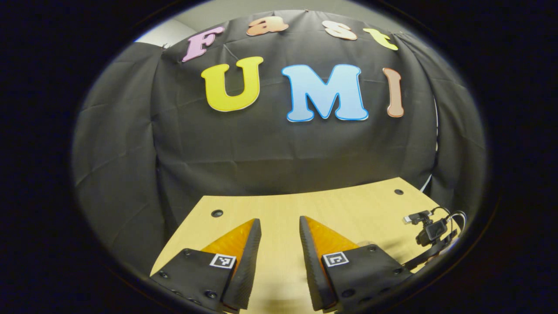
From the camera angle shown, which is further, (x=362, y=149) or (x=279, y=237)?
(x=362, y=149)

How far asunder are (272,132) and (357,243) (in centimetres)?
63.8

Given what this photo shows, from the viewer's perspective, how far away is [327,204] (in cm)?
60.2

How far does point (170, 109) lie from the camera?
621 mm

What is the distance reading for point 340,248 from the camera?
2.90 inches

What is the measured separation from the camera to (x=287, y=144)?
662mm

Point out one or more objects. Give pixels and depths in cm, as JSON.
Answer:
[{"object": "desktop", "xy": [349, 209], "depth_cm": 53.5}]

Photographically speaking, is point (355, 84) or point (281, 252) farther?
point (355, 84)

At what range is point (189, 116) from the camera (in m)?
0.640

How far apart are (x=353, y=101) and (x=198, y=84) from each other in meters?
0.847

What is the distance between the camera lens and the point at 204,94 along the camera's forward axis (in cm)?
60.3

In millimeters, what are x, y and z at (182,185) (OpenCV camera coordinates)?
(-638, 180, 754)

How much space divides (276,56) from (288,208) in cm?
85.9

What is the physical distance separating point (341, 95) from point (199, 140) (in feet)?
2.591

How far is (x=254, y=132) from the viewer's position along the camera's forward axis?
25.83 inches

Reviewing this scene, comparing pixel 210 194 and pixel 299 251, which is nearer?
pixel 299 251

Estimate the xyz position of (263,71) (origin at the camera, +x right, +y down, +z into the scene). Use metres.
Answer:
(-0.079, -0.511, 0.563)

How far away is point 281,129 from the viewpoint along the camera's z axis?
25.41 inches
